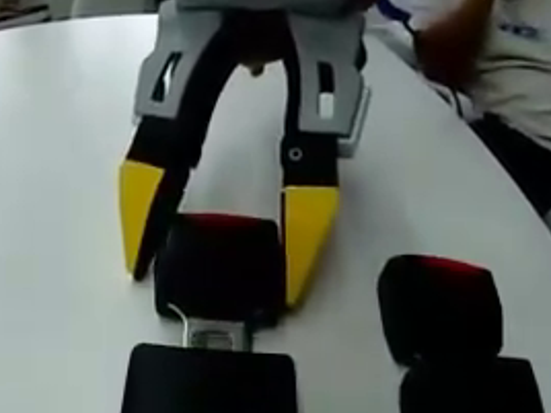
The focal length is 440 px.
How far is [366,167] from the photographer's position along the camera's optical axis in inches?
11.78

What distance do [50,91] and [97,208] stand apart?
0.694 feet

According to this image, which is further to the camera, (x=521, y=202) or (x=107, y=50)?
(x=107, y=50)

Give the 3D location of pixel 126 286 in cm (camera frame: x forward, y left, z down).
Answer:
(17.8, 6.4, 3.4)

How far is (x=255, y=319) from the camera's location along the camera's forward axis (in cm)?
16.4

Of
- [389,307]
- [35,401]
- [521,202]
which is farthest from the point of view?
[521,202]

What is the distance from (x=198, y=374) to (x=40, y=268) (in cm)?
10.9

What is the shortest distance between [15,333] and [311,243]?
0.127 meters

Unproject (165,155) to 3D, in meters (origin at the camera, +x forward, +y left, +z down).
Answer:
(0.184, 0.046, -0.023)

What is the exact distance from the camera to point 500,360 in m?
0.139

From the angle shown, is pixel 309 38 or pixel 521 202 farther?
pixel 521 202

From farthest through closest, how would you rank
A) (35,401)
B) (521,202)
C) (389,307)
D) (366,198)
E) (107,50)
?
(107,50) > (521,202) > (366,198) > (389,307) > (35,401)

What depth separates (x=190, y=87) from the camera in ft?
0.631

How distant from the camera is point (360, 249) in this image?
0.224 metres

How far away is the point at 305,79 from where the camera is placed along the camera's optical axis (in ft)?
0.608

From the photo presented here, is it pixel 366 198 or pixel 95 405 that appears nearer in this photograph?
pixel 95 405

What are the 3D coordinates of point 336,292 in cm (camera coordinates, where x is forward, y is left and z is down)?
(19.5, -2.8, 3.8)

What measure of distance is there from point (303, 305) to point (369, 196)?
4.20 inches

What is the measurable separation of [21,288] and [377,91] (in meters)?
0.390

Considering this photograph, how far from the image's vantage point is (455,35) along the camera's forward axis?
849 millimetres

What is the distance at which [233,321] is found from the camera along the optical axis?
16.0 centimetres

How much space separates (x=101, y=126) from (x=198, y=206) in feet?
0.410

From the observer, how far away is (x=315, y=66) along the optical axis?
186mm
